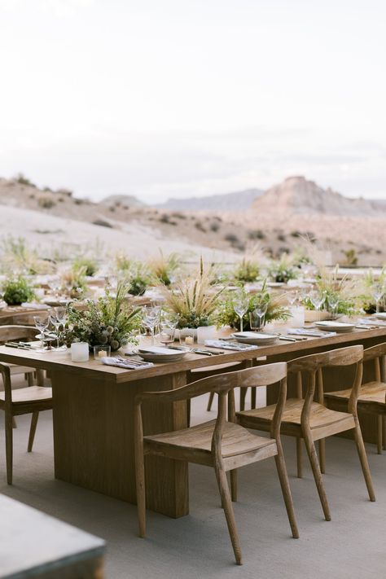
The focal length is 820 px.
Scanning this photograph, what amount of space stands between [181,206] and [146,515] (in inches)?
1566

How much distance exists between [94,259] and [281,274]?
10.2 feet

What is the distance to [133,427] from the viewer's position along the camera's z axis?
4133 mm

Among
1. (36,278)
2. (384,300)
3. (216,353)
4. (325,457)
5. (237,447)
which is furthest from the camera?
(36,278)

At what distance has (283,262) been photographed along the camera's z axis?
33.9 feet

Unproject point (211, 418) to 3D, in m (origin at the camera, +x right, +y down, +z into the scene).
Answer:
(0.13, 0.94, 6.00)

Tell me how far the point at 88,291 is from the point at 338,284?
276cm

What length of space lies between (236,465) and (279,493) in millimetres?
956

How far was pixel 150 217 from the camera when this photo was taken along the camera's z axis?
37.2 m

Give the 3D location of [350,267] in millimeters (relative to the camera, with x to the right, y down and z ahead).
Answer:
(2608, -364, 13578)

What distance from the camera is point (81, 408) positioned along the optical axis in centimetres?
443

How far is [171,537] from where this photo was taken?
3727mm

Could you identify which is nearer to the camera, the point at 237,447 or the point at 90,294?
the point at 237,447

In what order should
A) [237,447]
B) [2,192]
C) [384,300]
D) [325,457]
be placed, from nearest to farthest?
1. [237,447]
2. [325,457]
3. [384,300]
4. [2,192]

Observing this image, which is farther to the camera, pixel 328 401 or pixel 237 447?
pixel 328 401

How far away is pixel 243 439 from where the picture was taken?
3734mm

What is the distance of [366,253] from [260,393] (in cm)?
2710

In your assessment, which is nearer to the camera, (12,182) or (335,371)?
(335,371)

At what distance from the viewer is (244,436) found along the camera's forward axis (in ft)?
12.4

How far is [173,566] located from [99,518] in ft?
2.21

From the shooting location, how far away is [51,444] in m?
5.29

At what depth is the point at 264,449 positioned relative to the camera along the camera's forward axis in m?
3.66

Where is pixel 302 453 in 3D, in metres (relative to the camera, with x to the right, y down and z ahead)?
(0.68, 1.02, 5.07)
